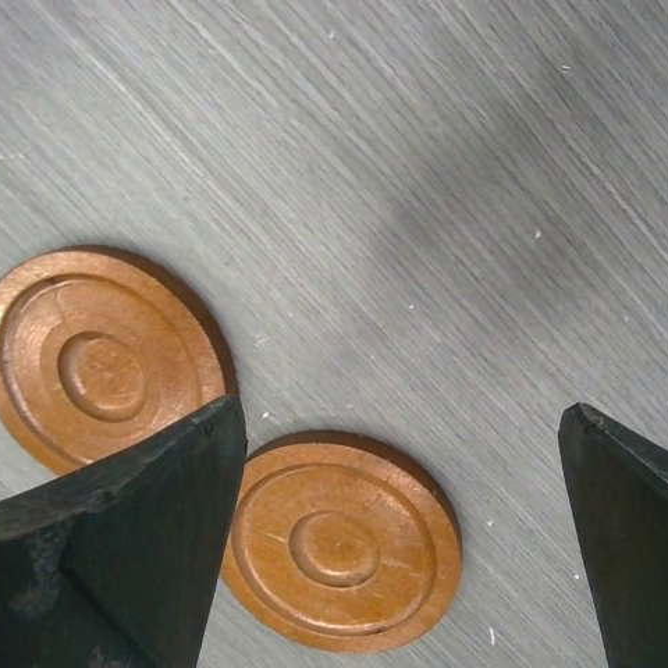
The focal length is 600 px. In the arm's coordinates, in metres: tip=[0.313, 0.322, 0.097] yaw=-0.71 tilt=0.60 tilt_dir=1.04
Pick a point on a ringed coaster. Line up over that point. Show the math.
Ringed coaster: pixel (102, 348)
Where the gripper would land: (431, 327)
Gap right in the image ≈ -0.136 m
Gap up in the image ≈ -0.012 m
Image right, in the arm's axes = (cos(yaw), sin(yaw)) = (cos(-0.71), sin(-0.71)) = (0.758, -0.652)
Image up, in the arm's axes = (-sin(yaw), cos(yaw)) = (0.652, 0.758)
Move = gap right × image right + gap up × image up = -0.136 × (0.758, -0.652) + (-0.012) × (0.652, 0.758) = (-0.111, 0.080) m
Goal = tip + move = (0.313, 0.322) + (-0.111, 0.080) = (0.202, 0.402) m
Length of the move = √((-0.111)² + 0.080²) = 0.137 m
Lined up already (within 0.02 m)? 0.137 ≥ 0.02, so no
